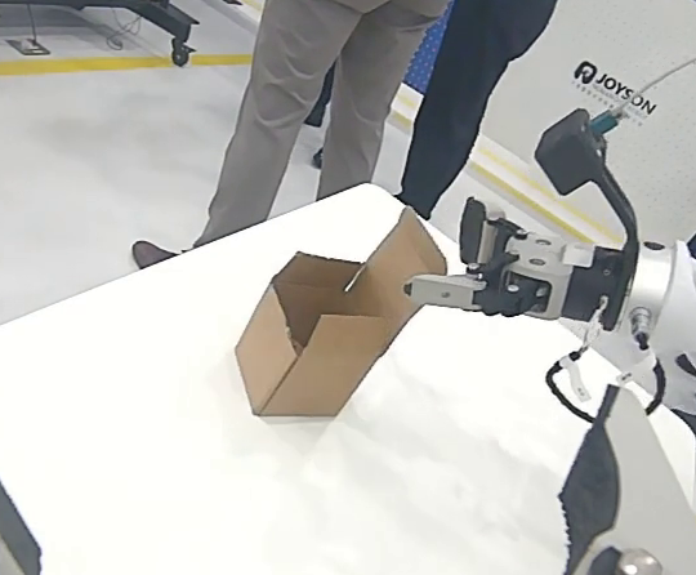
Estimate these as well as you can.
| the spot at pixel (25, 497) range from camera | 35.2 cm. |
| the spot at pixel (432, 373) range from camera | 67.3 cm. |
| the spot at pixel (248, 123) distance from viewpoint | 130.4 cm. |
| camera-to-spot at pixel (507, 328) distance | 83.4 cm. |
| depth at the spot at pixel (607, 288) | 45.4 cm. |
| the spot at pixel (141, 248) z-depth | 157.7 cm. |
